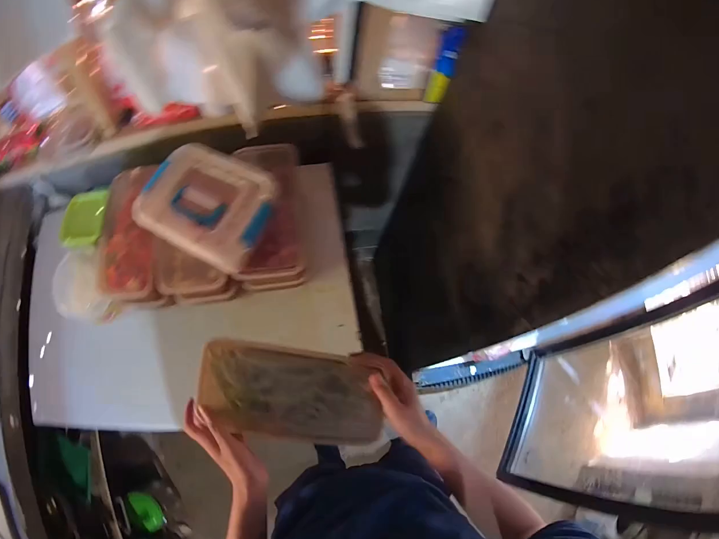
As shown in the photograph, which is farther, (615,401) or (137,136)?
(615,401)

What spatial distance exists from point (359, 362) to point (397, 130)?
0.643 m

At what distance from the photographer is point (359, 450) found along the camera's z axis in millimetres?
1409

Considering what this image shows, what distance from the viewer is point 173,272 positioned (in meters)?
0.555

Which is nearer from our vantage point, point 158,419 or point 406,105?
point 158,419

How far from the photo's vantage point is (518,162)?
461 mm

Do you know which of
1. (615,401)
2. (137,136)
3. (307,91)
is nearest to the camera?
(307,91)

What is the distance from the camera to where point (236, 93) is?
0.490 m

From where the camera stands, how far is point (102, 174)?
68.3cm

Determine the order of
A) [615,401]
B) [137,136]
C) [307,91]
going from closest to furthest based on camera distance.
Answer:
[307,91] → [137,136] → [615,401]

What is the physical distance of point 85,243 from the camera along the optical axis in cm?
51.9

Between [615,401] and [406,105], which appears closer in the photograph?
[406,105]

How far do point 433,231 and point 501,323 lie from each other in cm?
35.3

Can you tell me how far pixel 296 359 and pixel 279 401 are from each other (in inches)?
2.46

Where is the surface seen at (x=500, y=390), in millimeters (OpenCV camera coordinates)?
(651, 563, 1481)

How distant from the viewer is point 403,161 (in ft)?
3.267

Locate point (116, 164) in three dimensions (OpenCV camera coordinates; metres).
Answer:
(-0.578, -0.248, 0.670)

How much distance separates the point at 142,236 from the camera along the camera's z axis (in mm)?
541

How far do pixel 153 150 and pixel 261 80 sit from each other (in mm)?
390

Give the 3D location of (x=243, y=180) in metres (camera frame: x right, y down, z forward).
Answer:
(-0.167, -0.127, 0.477)

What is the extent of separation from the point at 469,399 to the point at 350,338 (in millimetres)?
1084

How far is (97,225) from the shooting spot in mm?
530

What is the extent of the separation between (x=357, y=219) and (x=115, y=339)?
3.480ft
